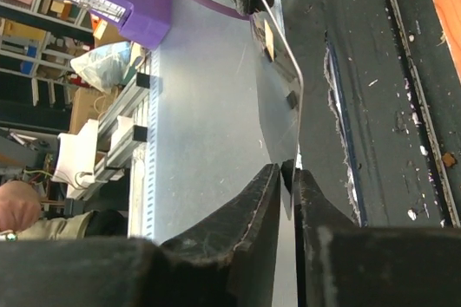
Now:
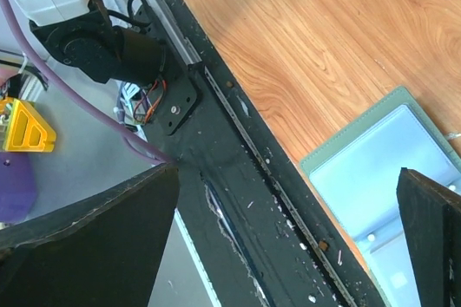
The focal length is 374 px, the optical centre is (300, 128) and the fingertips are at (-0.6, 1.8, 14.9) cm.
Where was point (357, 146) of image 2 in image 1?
out of view
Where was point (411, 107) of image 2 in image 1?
out of view
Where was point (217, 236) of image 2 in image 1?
[323, 108]
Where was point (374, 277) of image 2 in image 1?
out of view
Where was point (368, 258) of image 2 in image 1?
out of view
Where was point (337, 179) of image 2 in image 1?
out of view
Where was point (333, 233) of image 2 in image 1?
out of view
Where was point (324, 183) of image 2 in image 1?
out of view
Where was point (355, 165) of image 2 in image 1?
out of view
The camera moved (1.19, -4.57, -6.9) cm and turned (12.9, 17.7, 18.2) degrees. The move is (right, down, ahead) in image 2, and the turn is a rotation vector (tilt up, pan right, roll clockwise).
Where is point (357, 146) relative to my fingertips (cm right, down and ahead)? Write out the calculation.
Match in image 1: out of view, so can't triangulate
Depth by eye ~ 27.7 cm
Right of the camera = (x - centre x) * depth / focal length = (357 - 300) * 27.7 / 374 = 4.2 cm
Down from the camera = (y - centre y) * depth / focal length = (146 - 128) * 27.7 / 374 = 1.3 cm
Offset = (right, down, depth) - fingertips = (4.2, 1.3, 27.7) - (-0.6, 1.8, 14.9) = (4.8, -0.5, 12.8) cm
Between the fingers? no
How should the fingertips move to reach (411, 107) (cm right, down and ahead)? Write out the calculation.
Match in image 1: out of view, so can't triangulate
Depth by eye ~ 26.0 cm
Right of the camera = (x - centre x) * depth / focal length = (411 - 300) * 26.0 / 374 = 7.7 cm
Down from the camera = (y - centre y) * depth / focal length = (107 - 128) * 26.0 / 374 = -1.5 cm
Offset = (right, down, depth) - fingertips = (7.7, -1.5, 26.0) - (-0.6, 1.8, 14.9) = (8.3, -3.3, 11.1) cm
Between the fingers? no
